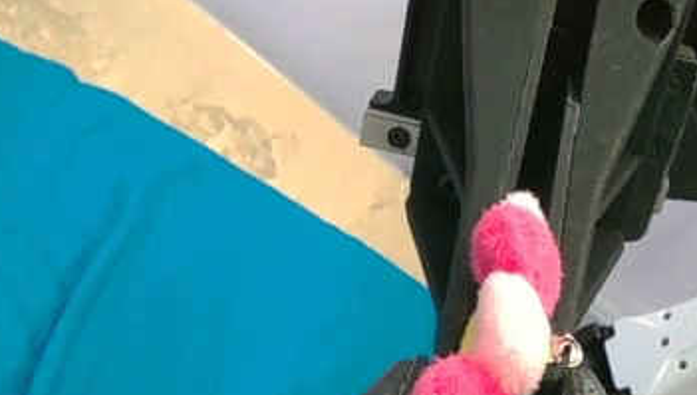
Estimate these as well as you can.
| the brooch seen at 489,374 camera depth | 12.0 cm. |
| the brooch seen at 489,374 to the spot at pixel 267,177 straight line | 54.3 cm. |
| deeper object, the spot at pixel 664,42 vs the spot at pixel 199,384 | The spot at pixel 199,384. |
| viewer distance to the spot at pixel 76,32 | 62.9 cm. |
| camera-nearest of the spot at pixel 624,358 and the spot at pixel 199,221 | The spot at pixel 624,358. |
